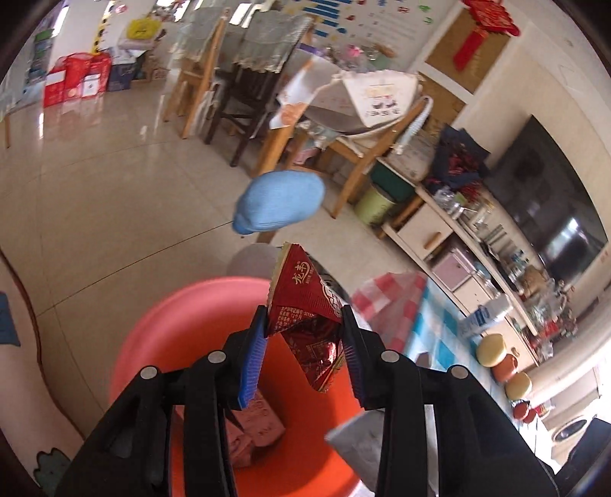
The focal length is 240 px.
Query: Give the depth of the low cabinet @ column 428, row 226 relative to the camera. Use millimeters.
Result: about 1302 millimeters
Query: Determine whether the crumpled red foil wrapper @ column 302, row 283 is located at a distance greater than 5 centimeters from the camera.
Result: yep
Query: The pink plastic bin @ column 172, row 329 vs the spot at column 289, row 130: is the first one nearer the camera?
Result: yep
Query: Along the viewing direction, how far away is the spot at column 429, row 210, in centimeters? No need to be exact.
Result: about 127 centimeters
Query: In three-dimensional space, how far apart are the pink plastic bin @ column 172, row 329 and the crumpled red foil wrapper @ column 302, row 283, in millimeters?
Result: about 130 millimeters
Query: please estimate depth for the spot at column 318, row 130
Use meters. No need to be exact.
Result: about 1.17 meters
